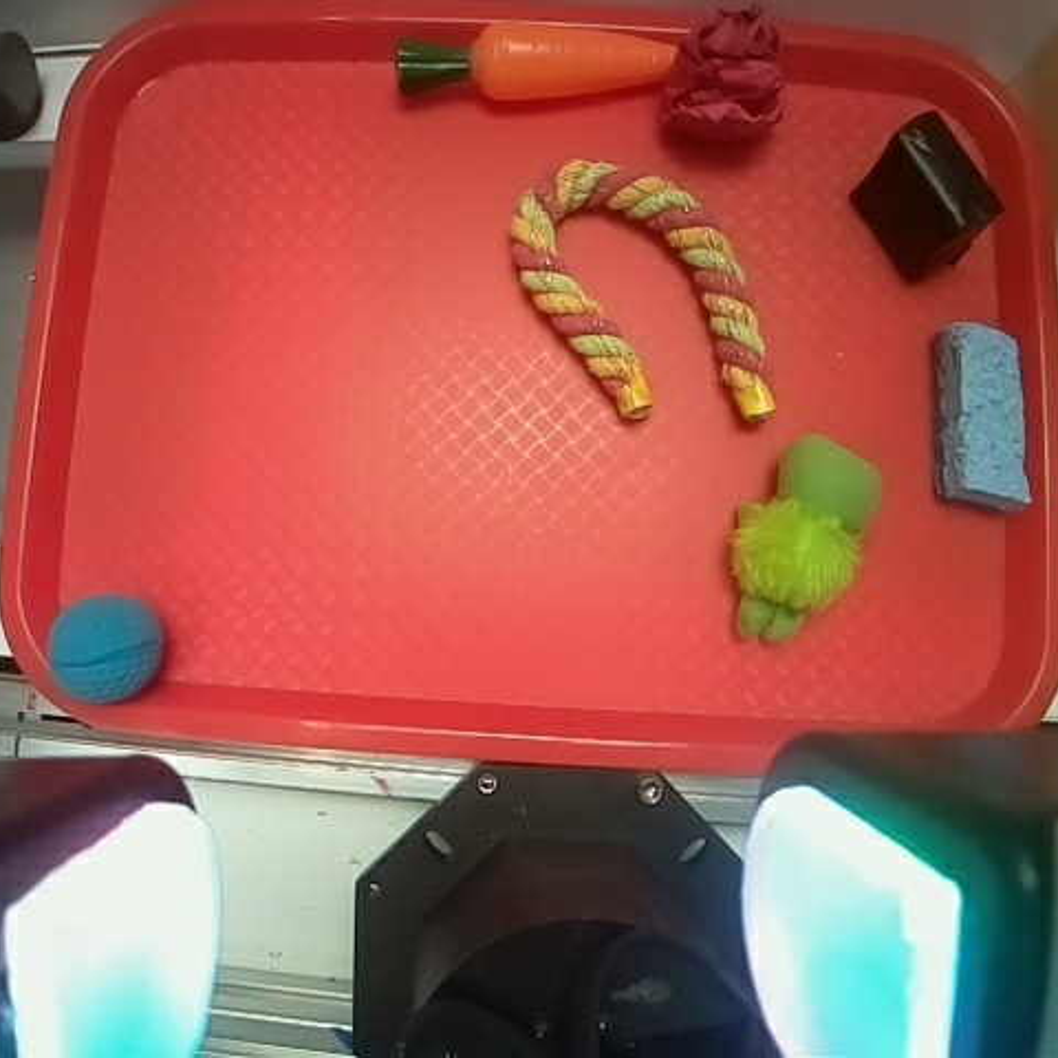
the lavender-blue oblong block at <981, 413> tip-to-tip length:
0.072 meters.
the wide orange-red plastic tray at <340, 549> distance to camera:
0.289 meters.
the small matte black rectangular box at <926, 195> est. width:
0.045 meters.
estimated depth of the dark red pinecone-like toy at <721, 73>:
0.265 meters.
